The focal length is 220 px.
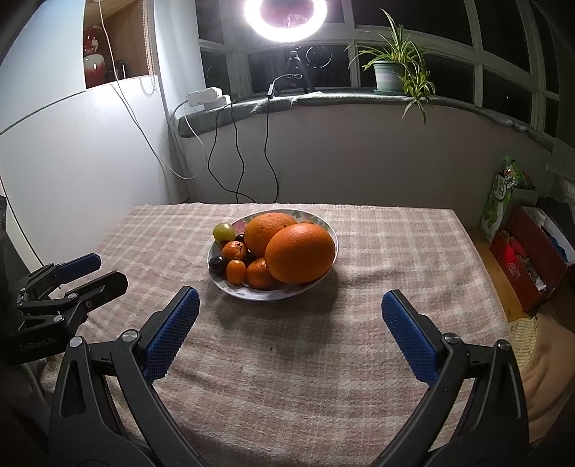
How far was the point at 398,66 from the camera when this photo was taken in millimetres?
464

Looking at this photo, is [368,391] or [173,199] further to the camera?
[173,199]

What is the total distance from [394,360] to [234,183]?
710 mm

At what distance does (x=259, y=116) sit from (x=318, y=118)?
0.580ft

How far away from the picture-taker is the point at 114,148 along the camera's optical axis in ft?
1.52

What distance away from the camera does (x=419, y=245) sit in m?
0.30

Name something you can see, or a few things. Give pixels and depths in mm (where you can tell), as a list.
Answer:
- plate (325,224)
- checked tablecloth (377,244): 320 mm

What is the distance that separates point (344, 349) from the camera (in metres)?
0.20

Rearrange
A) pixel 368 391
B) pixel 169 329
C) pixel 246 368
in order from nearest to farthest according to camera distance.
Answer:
pixel 169 329 → pixel 368 391 → pixel 246 368

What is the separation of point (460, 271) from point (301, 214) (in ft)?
0.87

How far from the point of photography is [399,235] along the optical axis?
12.92 inches

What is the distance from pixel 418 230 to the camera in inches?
13.10

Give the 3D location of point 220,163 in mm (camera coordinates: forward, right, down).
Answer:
(713, -236, -217)

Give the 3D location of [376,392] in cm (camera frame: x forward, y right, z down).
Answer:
(15.0, 8.0, 15.2)

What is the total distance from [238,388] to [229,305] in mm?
109

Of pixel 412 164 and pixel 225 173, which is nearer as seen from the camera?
pixel 412 164

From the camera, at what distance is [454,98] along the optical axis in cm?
96.0

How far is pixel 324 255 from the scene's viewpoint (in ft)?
0.73
